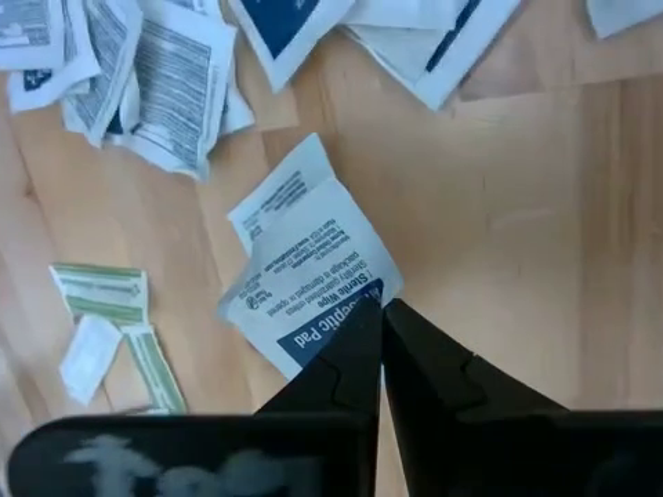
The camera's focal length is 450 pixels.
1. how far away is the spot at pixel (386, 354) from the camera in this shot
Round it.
Roughly 9 cm.
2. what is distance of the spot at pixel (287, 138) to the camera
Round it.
Roughly 13 cm.
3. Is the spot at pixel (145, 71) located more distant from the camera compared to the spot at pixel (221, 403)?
No.
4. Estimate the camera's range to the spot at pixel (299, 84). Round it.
Roughly 12 cm.
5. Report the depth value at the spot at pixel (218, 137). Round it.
Roughly 14 cm.
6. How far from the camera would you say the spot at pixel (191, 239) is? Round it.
Roughly 16 cm.
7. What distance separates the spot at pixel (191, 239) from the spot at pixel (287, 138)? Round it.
Roughly 6 cm.
